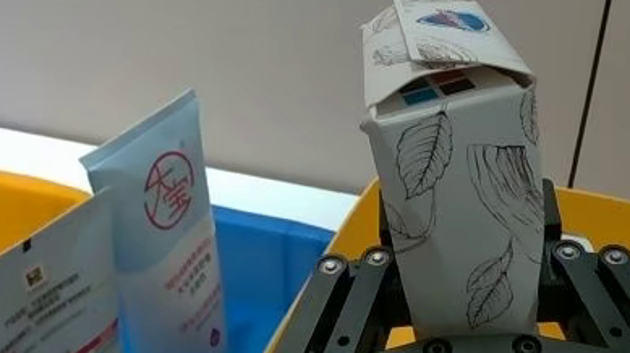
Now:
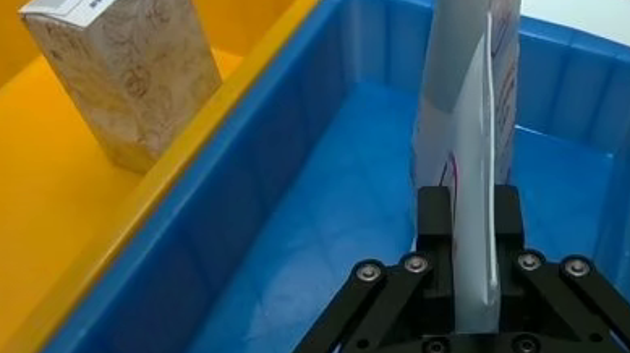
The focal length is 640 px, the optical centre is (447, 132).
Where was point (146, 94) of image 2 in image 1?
out of view
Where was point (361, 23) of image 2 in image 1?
hidden
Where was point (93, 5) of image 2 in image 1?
out of view
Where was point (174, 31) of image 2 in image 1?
out of view
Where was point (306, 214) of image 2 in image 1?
out of view
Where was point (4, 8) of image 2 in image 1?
out of view
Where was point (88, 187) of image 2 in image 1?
out of view
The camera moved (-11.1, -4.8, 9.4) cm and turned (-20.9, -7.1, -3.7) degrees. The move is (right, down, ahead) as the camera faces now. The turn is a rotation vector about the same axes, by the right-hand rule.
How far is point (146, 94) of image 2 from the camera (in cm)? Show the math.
Same point in image 1: out of view, so can't triangulate
Depth ≈ 28.2 cm
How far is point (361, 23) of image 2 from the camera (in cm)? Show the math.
Same point in image 1: hidden, so can't triangulate
Depth ≈ 34.2 cm
